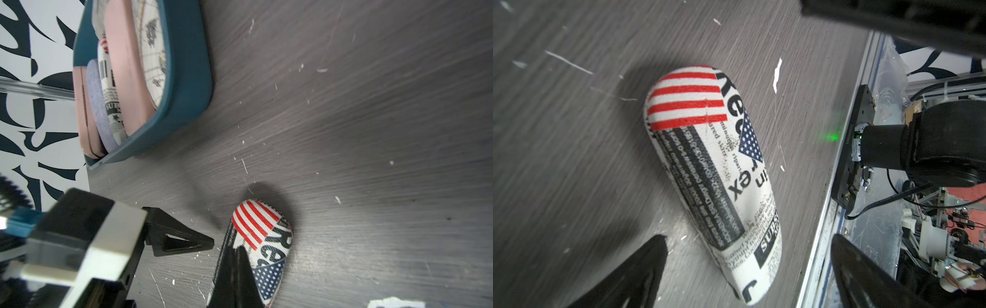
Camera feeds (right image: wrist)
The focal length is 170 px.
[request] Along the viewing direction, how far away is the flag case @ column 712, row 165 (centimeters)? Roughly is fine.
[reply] Approximately 9 cm.
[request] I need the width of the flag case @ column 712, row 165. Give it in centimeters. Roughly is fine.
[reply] Approximately 6 cm.
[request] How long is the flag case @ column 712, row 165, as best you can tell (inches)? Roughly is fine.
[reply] Approximately 6 in.
